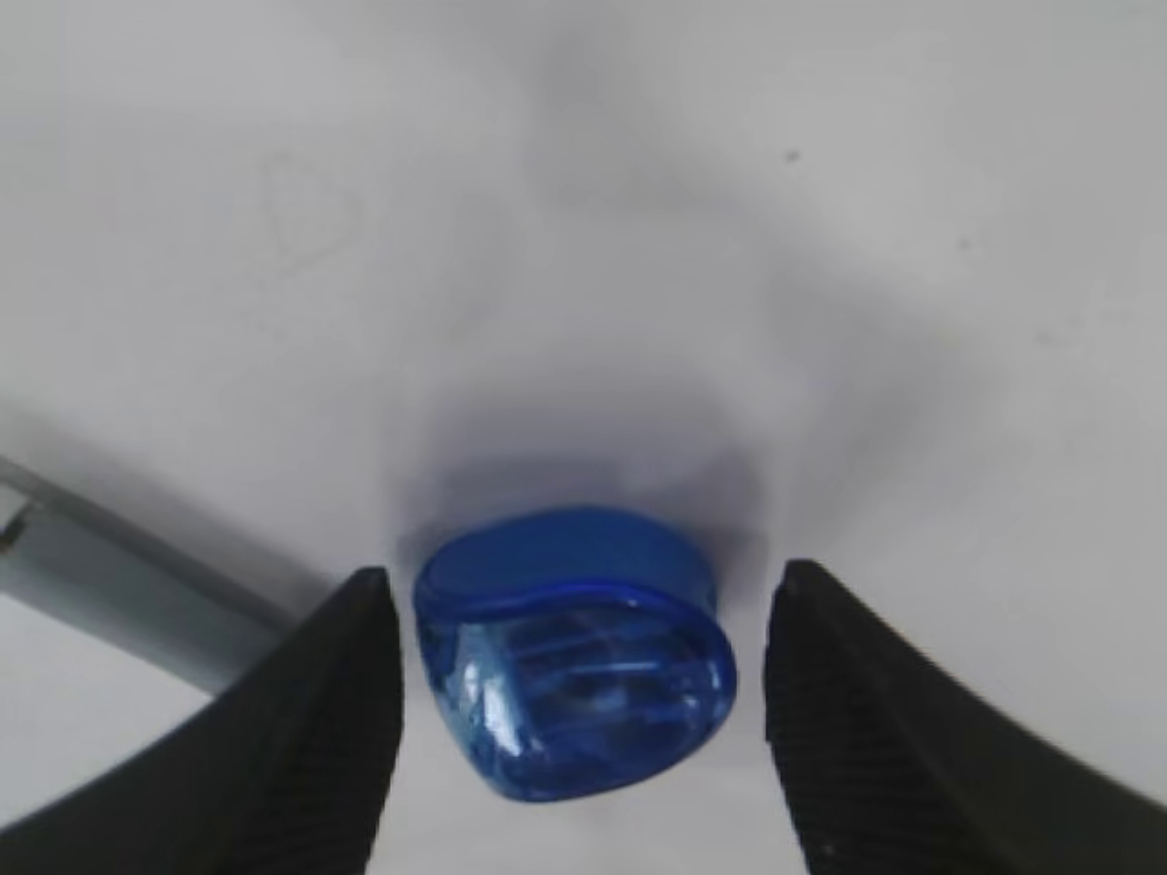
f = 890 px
| the blue pencil sharpener width | 3.6 centimeters |
| the blue pencil sharpener depth (from camera) | 10.5 centimeters |
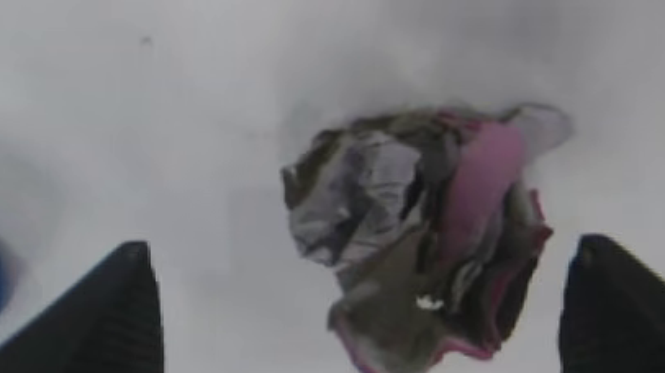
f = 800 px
| the crumpled paper ball width | 3.8 centimeters |
| the crumpled paper ball depth (from camera) | 11.7 centimeters |
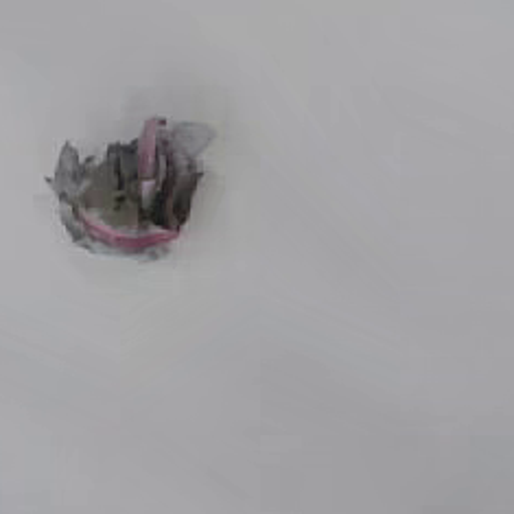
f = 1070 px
| the paper ball width | 3.9 centimeters |
| the paper ball depth (from camera) | 28.5 centimeters |
